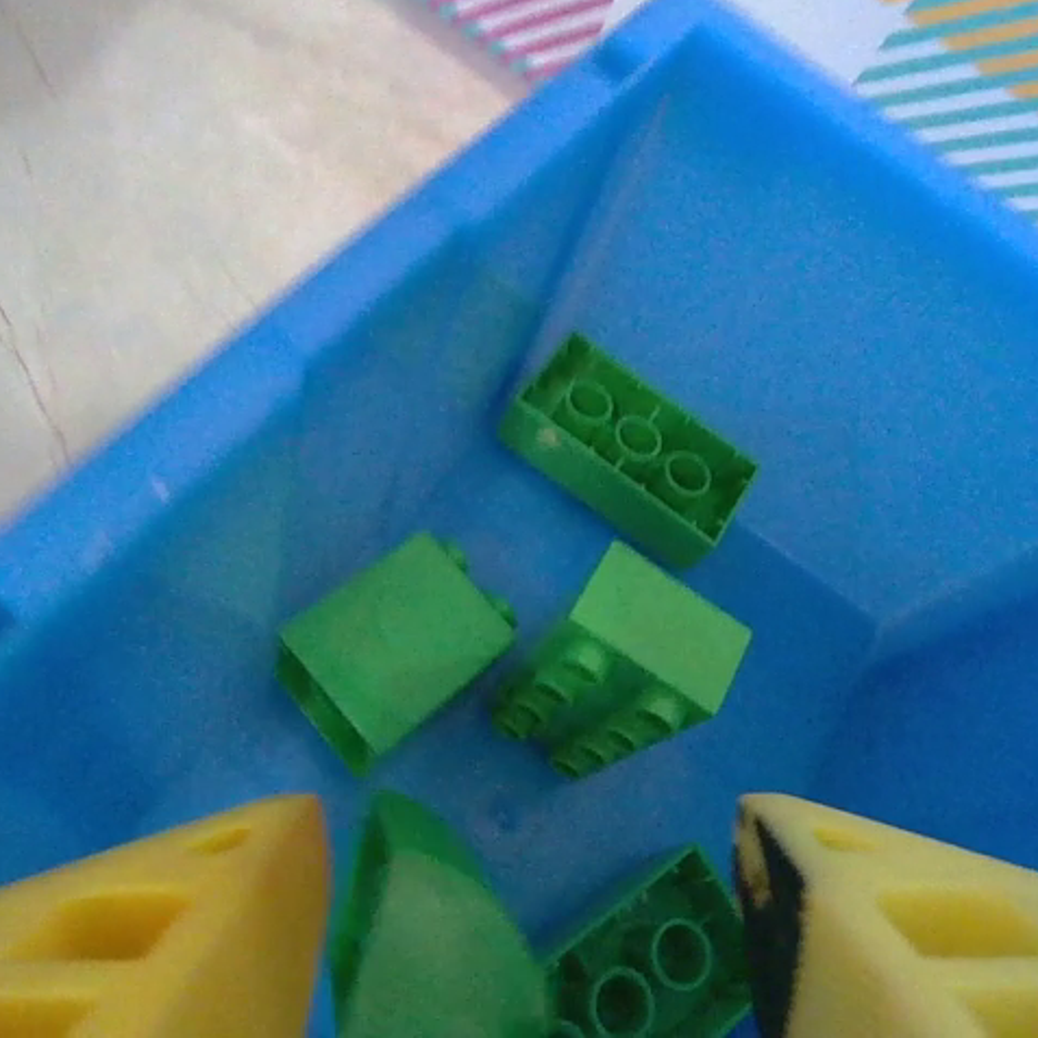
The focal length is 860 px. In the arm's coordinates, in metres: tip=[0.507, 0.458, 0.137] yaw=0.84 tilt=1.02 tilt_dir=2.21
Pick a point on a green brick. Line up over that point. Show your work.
Green brick: pixel (586, 423)
Going straight down, the gripper lands at: (378, 924)
Error right in the picture ≈ 0.041 m
Error up in the picture ≈ 0.117 m
Picture right, in the arm's axes = (cos(yaw), sin(yaw)) = (cos(0.84), sin(0.84)) = (0.667, 0.745)
Picture up, in the arm's axes = (-sin(yaw), cos(yaw)) = (-0.745, 0.667)
Move = error right × picture right + error up × picture up = 0.041 × (0.667, 0.745) + 0.117 × (-0.745, 0.667) = (-0.060, 0.109) m
New position = tip + move = (0.507, 0.458) + (-0.060, 0.109) = (0.447, 0.567) m
Distance to move = √((-0.060)² + 0.109²) = 0.124 m
Lined up to begin with (within 0.02 m)? 0.124 ≥ 0.02, so no
